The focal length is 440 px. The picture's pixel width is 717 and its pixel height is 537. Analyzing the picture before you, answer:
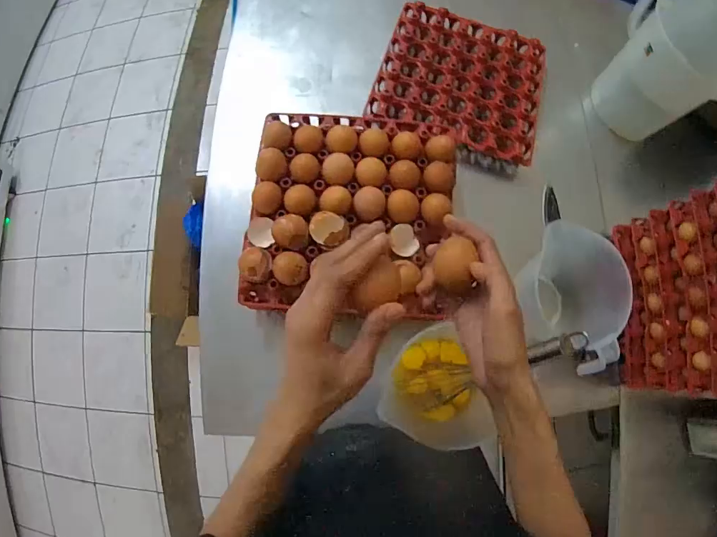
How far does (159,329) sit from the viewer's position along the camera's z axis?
1.373 meters

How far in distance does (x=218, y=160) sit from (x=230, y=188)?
0.058m

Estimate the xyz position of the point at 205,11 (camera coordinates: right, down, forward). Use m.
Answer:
(-0.722, -1.142, 1.654)

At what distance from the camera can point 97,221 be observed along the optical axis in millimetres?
1455

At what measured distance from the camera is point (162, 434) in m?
1.354

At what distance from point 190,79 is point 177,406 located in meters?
1.175

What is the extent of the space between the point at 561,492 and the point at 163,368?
1.340 metres

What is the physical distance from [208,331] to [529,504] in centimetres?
49.8

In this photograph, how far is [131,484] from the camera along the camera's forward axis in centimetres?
130.7

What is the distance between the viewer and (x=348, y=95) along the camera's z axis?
27.82 inches

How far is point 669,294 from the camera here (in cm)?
53.6

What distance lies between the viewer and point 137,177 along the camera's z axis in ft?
4.899

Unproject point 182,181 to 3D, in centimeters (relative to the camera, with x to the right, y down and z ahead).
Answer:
(-61.7, -29.9, 142.9)

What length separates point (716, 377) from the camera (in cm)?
42.3

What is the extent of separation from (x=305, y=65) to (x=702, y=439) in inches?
39.46

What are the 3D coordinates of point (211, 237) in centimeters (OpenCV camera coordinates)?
(-22.8, -4.7, 65.6)

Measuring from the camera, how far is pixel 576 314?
634 millimetres
